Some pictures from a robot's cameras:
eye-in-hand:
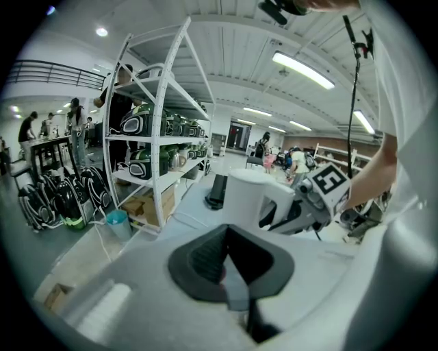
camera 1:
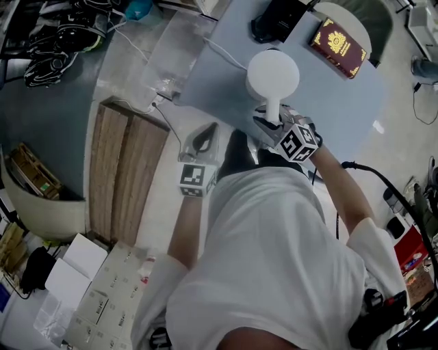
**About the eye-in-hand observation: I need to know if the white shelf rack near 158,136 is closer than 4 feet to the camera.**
yes

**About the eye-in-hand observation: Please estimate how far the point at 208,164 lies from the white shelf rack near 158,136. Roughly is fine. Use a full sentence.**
distance from the point at 208,164 to the white shelf rack near 158,136 is roughly 7 feet

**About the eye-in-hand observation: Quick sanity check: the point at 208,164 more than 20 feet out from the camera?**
no

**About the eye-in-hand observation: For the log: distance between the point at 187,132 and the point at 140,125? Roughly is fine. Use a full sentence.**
A straight line from the point at 187,132 to the point at 140,125 would be 3 feet long.

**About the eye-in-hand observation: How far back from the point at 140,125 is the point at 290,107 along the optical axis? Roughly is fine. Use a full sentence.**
Subtracting the depth of the point at 140,125 from that of the point at 290,107 gives 8 feet.

